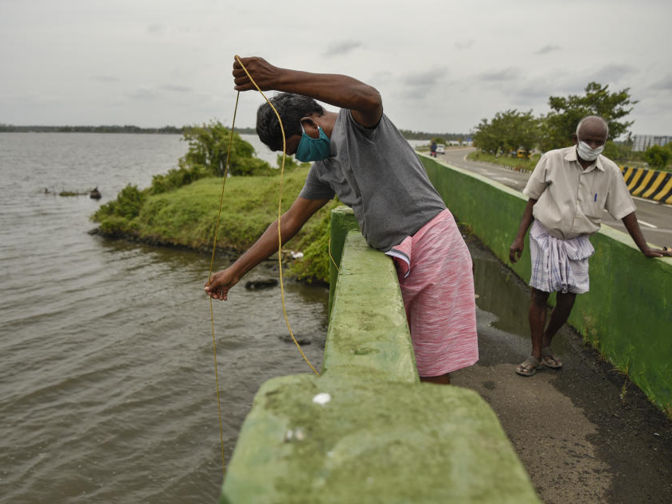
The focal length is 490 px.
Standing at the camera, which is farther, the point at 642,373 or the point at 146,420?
the point at 146,420

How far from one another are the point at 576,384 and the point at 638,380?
1.34 ft

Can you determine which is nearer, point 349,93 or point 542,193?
point 349,93

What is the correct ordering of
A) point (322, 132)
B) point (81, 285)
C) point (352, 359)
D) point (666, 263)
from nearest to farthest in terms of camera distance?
point (352, 359), point (322, 132), point (666, 263), point (81, 285)

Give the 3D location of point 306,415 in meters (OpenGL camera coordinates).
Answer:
(-0.05, -0.27, -0.81)

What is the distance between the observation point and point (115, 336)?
34.4 ft

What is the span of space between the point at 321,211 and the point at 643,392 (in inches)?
471

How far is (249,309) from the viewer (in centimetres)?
1142

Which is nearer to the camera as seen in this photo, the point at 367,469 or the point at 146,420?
the point at 367,469

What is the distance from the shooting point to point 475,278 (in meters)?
6.83

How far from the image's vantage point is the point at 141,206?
2073 cm

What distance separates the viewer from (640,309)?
11.8ft

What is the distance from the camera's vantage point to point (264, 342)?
956cm

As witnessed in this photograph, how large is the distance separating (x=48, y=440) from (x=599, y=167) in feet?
25.1

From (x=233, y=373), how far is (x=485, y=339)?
494cm

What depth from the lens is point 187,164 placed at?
2370 centimetres

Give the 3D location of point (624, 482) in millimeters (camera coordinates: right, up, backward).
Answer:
(1578, -1263, -2716)

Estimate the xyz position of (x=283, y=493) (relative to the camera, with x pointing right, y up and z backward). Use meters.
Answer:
(-0.07, -0.32, -0.66)

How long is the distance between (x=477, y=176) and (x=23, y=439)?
8.51 m

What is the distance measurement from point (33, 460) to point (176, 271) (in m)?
9.01

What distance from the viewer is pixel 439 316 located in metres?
2.11

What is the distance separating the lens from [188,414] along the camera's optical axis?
7.34 metres

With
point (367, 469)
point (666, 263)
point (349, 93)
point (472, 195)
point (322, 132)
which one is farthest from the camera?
point (472, 195)
